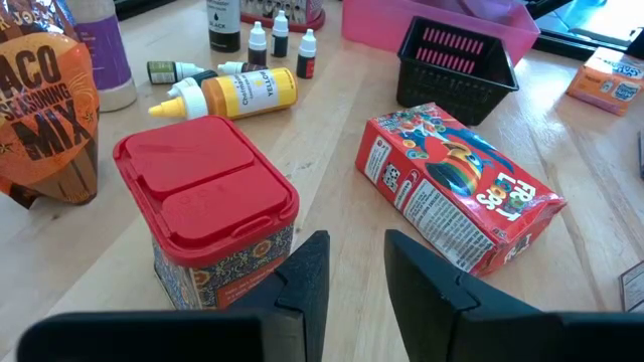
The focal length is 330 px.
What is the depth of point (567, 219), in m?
0.249
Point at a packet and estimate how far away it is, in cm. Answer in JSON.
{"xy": [47, 89], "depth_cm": 16.1}
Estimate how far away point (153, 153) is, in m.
0.121
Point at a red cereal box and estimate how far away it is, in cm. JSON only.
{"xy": [479, 207], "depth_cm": 18.5}
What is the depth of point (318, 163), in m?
0.249
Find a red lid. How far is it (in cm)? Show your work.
Location: (215, 197)
Endpoints: (144, 215), (261, 152)
Size in pixels = √((261 - 144)² + (215 - 152)²) = 133 px
Real size ≈ 4.8 cm
Depth = focal length × real size / size in pixels = 330 × 4.8 / 133 = 11.9 cm
